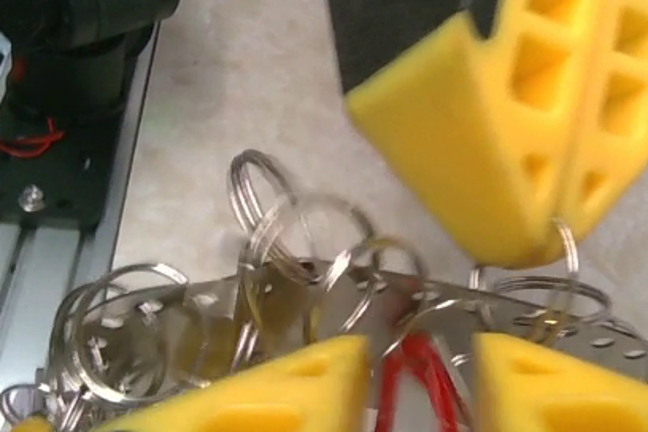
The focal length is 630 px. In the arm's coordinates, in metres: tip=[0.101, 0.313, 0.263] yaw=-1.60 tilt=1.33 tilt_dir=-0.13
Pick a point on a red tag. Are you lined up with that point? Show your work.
Red tag: pixel (415, 424)
Going straight down, the gripper lands: below the image
Gap right in the image ~ 0.095 m
Gap up in the image ~ 0.107 m
Image right, in the arm's axes = (cos(yaw), sin(yaw)) = (cos(-1.60), sin(-1.60)) = (-0.029, -1.000)
Image up, in the arm's axes = (-sin(yaw), cos(yaw)) = (1.000, -0.029)
Move = gap right * image right + gap up * image up = 0.095 * (-0.029, -1.000) + 0.107 * (1.000, -0.029) = (0.104, -0.098) m
Target = tip + move = (0.101, 0.313) + (0.104, -0.098) = (0.205, 0.215) m
Distance to move = sqrt(0.104**2 + (-0.098)**2) = 0.143 m
Lined up (within 0.02 m)? 0.143 >= 0.02, so no
